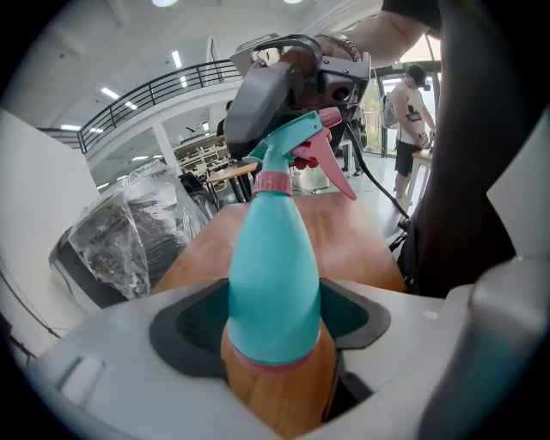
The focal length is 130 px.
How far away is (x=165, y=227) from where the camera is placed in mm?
430

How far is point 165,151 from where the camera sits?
2.486m

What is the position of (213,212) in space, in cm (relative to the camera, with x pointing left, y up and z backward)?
(71.4, 2.9, -143.4)

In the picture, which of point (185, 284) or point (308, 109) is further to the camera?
point (185, 284)

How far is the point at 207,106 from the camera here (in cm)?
259.7

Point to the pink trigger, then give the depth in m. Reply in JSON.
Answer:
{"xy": [334, 168], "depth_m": 0.097}

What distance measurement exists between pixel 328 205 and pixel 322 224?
105 mm

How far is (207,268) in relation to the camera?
0.987ft

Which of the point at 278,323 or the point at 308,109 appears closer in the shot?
the point at 278,323

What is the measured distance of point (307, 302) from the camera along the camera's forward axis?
6.6 centimetres

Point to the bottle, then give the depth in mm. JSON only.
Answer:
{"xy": [273, 276], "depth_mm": 65}

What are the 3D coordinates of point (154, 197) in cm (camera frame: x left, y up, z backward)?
(47.1, 7.0, -39.9)

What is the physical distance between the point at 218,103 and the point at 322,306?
432.5cm

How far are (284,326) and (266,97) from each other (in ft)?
0.460

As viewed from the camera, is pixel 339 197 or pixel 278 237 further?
pixel 339 197

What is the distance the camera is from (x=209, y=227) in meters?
0.485

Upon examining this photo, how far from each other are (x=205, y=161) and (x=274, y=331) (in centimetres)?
415.4

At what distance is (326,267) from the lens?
23.9 centimetres

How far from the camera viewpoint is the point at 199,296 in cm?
5.3
